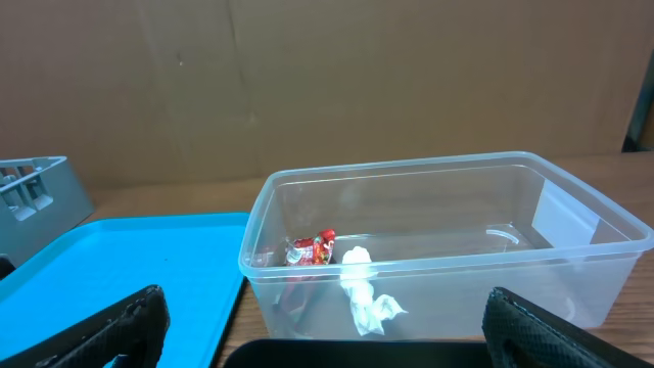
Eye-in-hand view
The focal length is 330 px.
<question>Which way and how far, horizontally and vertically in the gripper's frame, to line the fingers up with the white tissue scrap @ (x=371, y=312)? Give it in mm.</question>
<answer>Shift 39 millimetres right and 145 millimetres down.</answer>
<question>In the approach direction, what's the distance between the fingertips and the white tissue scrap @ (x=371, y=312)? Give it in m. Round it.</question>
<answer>Estimated 0.14 metres.</answer>
